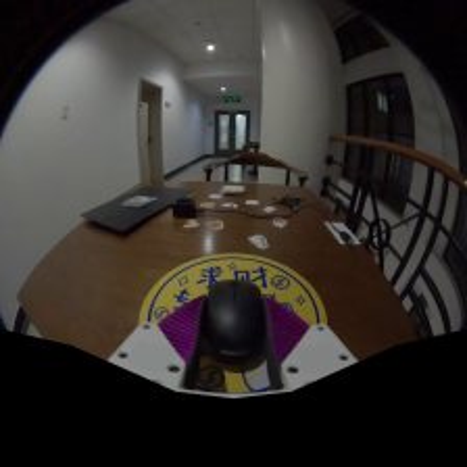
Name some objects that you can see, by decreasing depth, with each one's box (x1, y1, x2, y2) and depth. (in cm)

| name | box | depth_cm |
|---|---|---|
| wooden chair | [204, 152, 309, 186] | 125.3 |
| sticker | [121, 196, 156, 208] | 46.1 |
| small black box | [173, 198, 196, 219] | 39.3 |
| black laptop | [81, 188, 194, 236] | 37.9 |
| sticker | [206, 219, 223, 231] | 37.4 |
| sticker | [181, 219, 200, 229] | 37.1 |
| sticker | [248, 236, 269, 250] | 32.2 |
| round yellow mouse pad | [140, 254, 327, 392] | 23.0 |

